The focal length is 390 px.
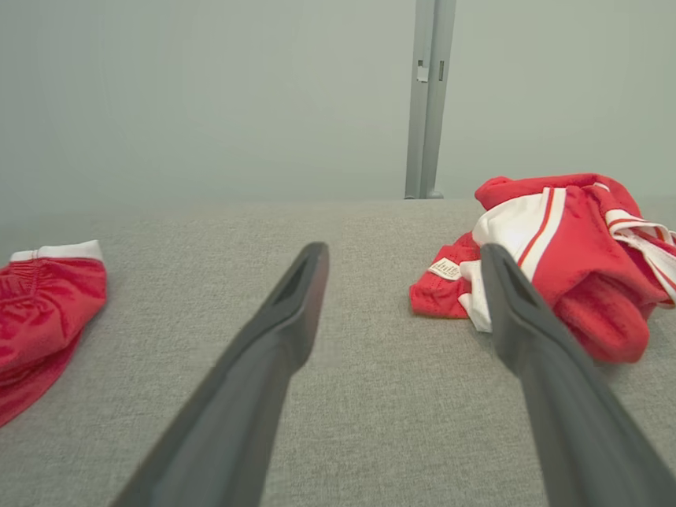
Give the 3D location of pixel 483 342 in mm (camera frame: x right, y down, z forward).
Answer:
(101, 62, 259)

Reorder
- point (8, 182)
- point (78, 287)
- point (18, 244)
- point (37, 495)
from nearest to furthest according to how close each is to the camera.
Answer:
point (37, 495)
point (78, 287)
point (18, 244)
point (8, 182)

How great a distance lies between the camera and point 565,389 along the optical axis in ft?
0.206

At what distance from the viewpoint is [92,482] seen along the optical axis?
0.678 feet

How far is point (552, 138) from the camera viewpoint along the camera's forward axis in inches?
29.68

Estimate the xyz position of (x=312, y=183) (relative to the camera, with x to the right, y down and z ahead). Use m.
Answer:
(-0.048, -0.140, 0.782)

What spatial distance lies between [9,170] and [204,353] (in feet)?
2.391

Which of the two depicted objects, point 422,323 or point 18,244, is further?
point 18,244

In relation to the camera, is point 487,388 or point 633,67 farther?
point 633,67

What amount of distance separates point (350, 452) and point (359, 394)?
34 mm

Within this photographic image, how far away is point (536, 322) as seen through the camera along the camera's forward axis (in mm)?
74

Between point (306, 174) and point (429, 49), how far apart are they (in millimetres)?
327

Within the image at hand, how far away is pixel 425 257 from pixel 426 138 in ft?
1.562

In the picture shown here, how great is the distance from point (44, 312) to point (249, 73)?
0.536 meters

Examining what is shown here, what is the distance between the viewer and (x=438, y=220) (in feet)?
1.370

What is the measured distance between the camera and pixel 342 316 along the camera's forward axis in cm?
28.9

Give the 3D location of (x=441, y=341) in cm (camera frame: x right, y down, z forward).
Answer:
(7.2, 6.1, 26.3)

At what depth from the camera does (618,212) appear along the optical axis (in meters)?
0.220

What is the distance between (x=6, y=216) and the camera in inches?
31.30

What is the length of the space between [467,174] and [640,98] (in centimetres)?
39.8

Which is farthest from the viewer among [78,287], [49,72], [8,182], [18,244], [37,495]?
[8,182]

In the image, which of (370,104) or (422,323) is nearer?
(422,323)

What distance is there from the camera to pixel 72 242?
0.408 metres
